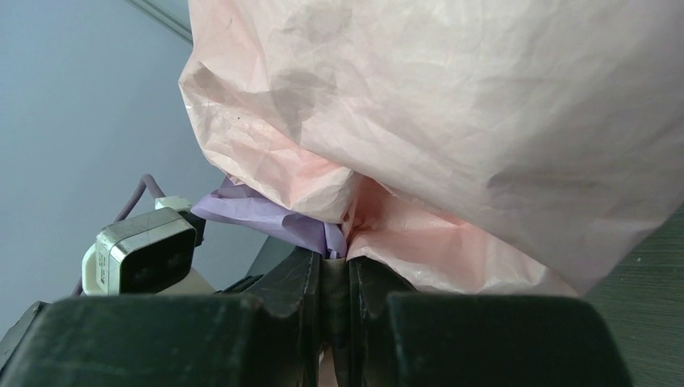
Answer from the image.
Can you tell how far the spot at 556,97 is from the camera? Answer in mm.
approximately 77 mm
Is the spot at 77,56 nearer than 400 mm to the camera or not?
no
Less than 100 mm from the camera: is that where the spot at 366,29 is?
yes
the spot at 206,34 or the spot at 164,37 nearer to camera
the spot at 206,34
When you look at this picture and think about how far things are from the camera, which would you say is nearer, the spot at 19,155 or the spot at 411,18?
the spot at 411,18
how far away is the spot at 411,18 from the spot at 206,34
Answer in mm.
approximately 74 mm
